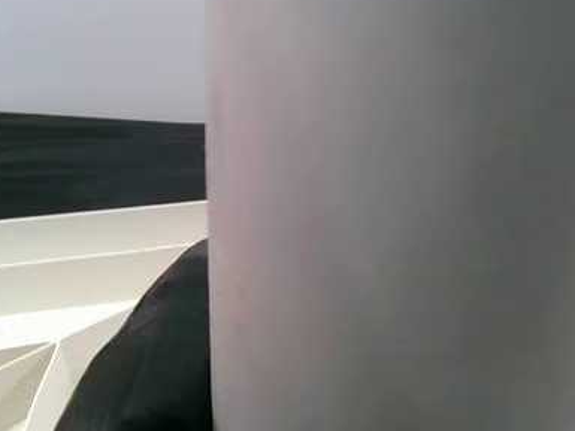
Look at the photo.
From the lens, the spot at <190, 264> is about 7.4 cm away.
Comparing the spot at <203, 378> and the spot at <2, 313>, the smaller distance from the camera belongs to the spot at <203, 378>.
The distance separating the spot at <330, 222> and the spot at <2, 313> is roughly 31.7 cm.
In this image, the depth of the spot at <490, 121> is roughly 4.6 cm.
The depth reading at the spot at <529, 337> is 5.5 cm.
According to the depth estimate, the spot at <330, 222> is 5.4 cm from the camera.
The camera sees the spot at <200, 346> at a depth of 6.3 cm.
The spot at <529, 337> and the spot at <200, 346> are 3.2 cm apart.
